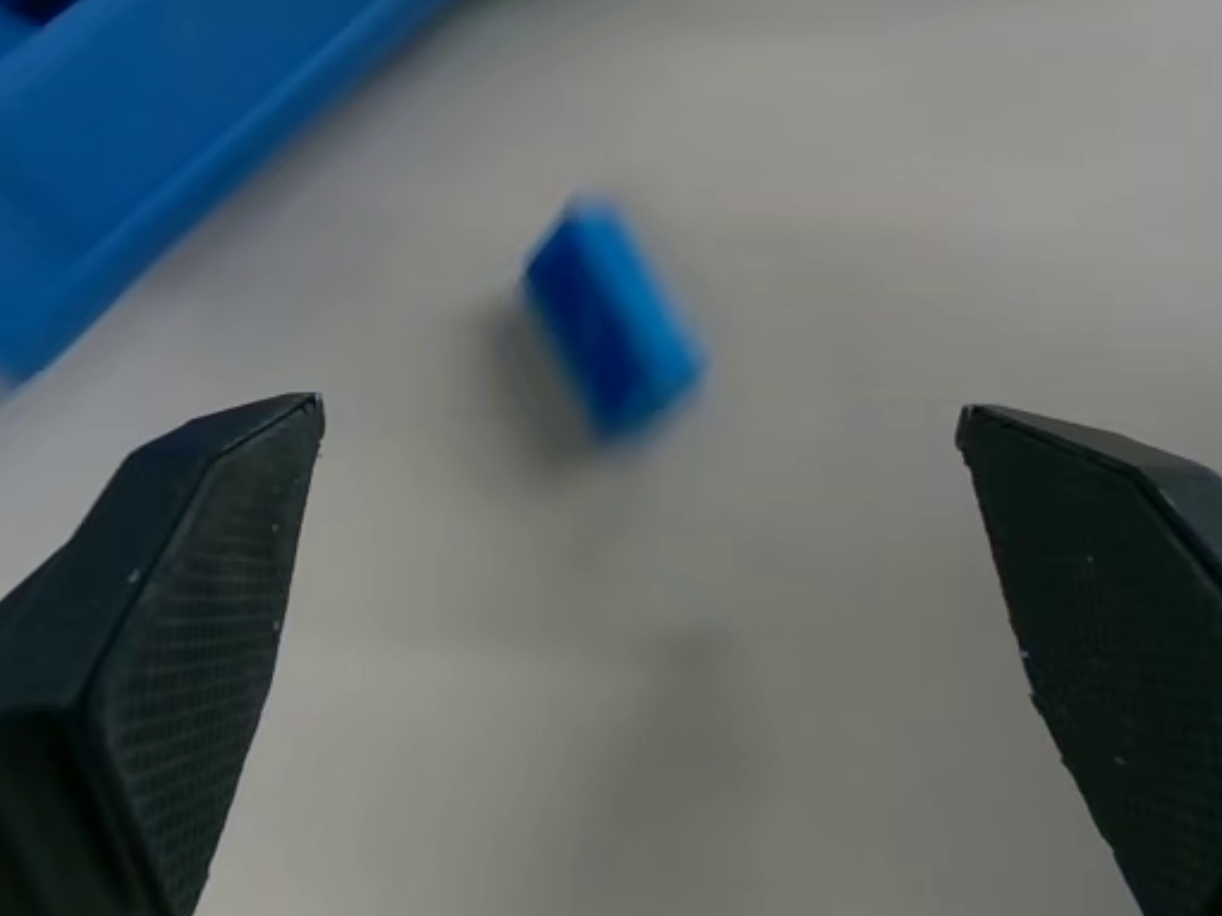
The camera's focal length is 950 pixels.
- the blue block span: 0.034 m.
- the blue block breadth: 0.021 m.
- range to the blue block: 0.140 m.
